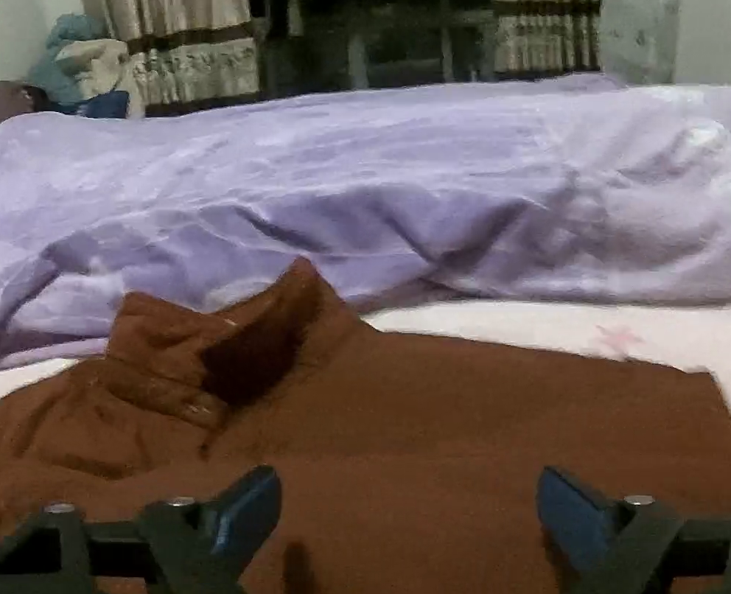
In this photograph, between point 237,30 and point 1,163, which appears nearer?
point 1,163

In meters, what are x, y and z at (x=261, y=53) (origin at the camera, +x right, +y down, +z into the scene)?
(-0.469, -1.076, 2.232)

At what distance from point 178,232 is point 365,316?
0.611 ft

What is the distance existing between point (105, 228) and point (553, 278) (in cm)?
39.6

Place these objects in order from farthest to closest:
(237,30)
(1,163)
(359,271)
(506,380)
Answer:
(237,30), (1,163), (359,271), (506,380)

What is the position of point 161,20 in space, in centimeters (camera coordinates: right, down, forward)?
(-87.0, -117.7, 200.2)

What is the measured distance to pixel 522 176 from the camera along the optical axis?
0.440m

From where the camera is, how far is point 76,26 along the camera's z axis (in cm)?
207.7

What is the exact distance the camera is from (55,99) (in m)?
1.985

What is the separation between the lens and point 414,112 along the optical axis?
63.4cm

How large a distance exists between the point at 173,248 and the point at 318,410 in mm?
245

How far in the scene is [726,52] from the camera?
1470 mm

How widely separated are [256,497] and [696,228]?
0.399 meters

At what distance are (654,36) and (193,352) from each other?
220.6cm

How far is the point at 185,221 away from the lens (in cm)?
47.0

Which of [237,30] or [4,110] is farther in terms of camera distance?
[237,30]

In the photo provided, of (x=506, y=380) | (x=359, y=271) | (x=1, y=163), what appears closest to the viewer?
(x=506, y=380)

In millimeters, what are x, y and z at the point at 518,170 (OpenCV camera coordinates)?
(132, -113, 462)

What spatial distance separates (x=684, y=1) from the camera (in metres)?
1.649

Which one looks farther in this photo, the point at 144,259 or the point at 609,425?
the point at 144,259

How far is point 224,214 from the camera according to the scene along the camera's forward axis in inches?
18.47

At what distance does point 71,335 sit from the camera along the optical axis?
43.8 cm

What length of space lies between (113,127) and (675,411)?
66.52 inches
